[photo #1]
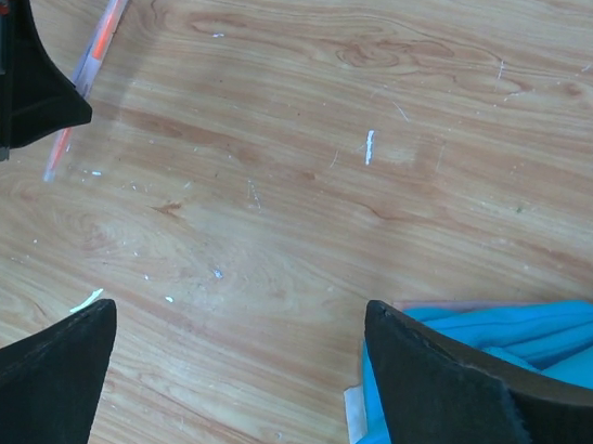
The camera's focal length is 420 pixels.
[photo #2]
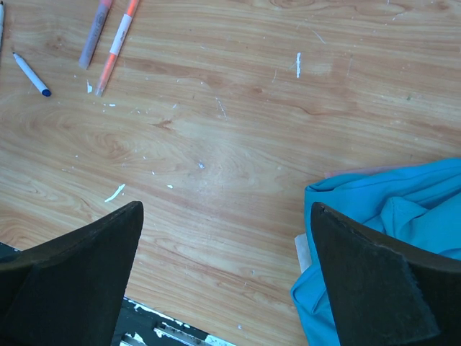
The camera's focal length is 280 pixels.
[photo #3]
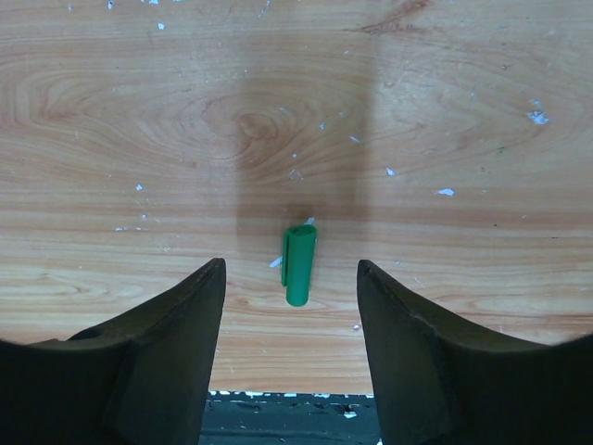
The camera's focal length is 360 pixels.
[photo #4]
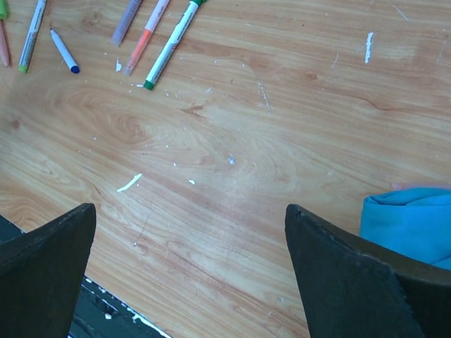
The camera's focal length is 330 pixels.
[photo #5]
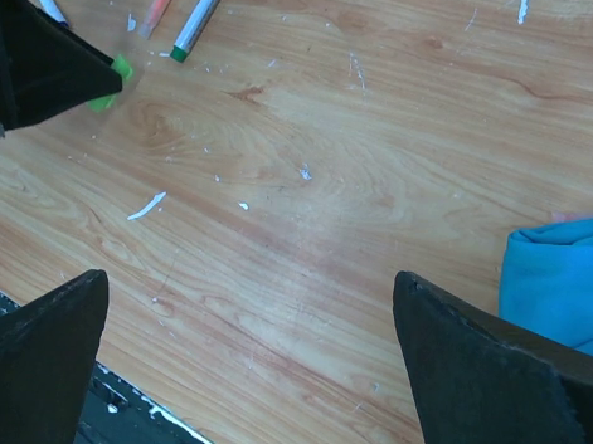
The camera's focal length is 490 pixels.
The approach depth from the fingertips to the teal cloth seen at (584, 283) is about 2.6 cm.
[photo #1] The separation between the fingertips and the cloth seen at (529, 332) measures 19.7 cm.
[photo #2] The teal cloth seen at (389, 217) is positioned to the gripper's right.
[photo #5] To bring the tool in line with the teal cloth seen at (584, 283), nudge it right.
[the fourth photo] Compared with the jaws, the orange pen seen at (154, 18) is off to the left.
